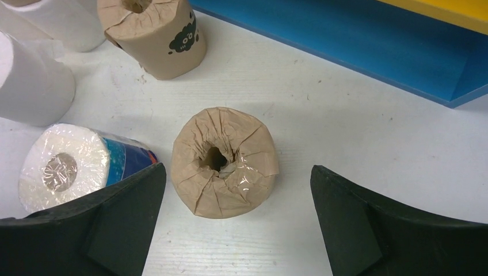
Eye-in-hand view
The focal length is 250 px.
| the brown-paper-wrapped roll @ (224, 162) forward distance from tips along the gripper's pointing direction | 7.1 centimeters |
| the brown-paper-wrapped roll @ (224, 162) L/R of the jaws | left |
